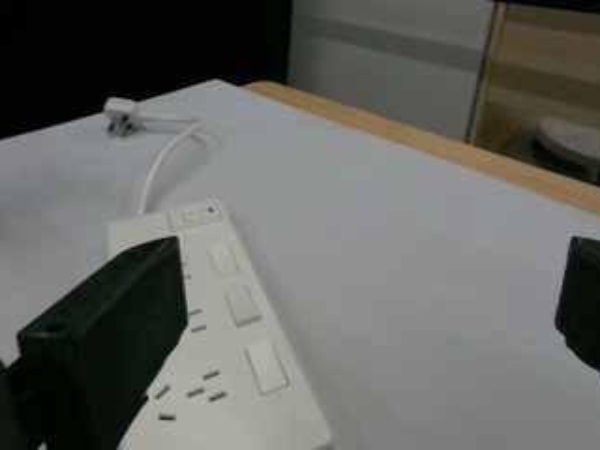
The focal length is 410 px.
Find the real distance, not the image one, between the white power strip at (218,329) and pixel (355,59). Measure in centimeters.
Somewhere around 153.2 cm.
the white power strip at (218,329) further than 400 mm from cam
no
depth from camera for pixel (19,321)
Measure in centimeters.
I'd estimate 27.0 cm.
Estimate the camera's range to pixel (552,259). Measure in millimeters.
I'd say 295 mm.
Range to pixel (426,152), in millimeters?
I'd estimate 474 mm.
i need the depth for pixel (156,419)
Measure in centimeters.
It's roughly 18.8 cm from the lens.
